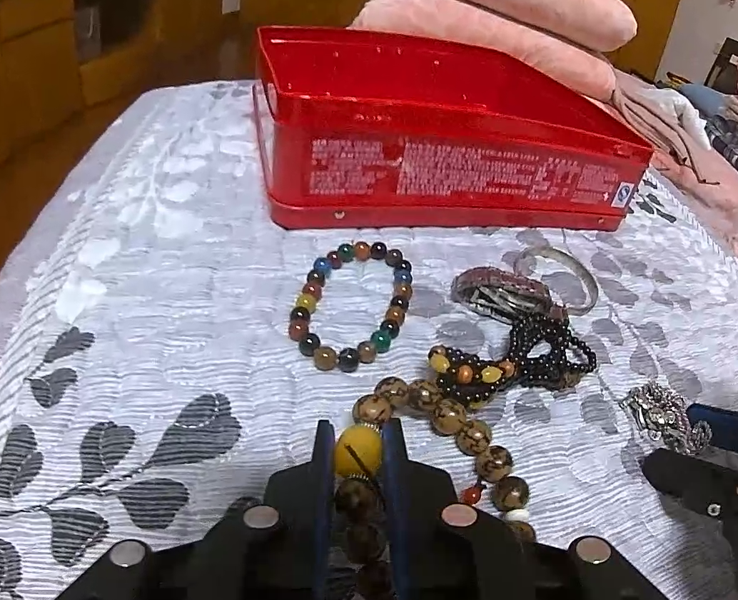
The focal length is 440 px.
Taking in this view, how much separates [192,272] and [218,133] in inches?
6.15

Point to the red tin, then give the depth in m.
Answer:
(429, 146), 0.198 m

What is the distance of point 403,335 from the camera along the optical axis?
172 millimetres

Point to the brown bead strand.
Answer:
[454, 416]

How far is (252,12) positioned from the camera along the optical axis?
10.440ft

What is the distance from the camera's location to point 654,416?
0.159m

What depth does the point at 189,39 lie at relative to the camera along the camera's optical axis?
198.7cm

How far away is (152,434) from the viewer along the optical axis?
12.3 centimetres

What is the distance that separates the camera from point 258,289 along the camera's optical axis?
0.179 meters

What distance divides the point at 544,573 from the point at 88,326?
6.74 inches

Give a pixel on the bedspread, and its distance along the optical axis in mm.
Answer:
(129, 276), 172 mm

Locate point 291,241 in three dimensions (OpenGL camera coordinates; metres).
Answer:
(-0.037, 0.028, -0.207)

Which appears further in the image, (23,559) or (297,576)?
(23,559)

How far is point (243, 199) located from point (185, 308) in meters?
0.086

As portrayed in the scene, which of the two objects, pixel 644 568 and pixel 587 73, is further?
pixel 587 73

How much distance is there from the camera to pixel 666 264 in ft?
0.852

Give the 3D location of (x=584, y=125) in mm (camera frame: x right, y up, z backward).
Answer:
(173, 142, -303)

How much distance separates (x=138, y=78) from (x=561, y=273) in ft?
6.768

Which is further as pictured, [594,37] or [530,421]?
[594,37]

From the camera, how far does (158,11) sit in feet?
5.302
